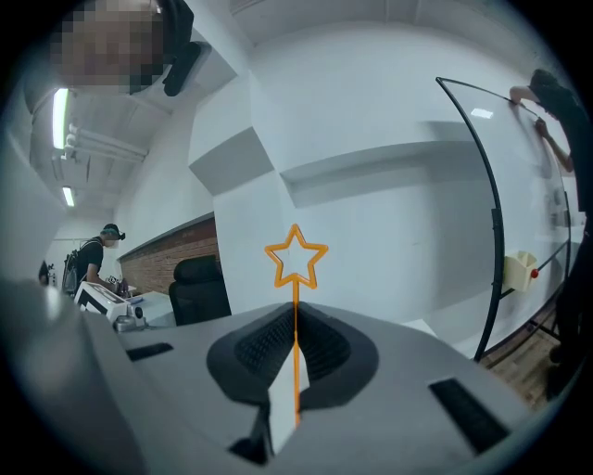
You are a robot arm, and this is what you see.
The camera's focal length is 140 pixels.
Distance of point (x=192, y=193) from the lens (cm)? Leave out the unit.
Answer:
84.4
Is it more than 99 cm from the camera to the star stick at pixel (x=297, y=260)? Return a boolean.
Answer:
False
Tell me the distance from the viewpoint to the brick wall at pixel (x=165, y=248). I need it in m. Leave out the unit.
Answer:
1.249
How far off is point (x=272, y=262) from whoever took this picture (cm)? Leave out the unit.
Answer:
58.5
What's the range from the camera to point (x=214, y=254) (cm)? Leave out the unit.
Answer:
96.0
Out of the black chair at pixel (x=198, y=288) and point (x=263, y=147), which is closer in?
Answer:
point (x=263, y=147)
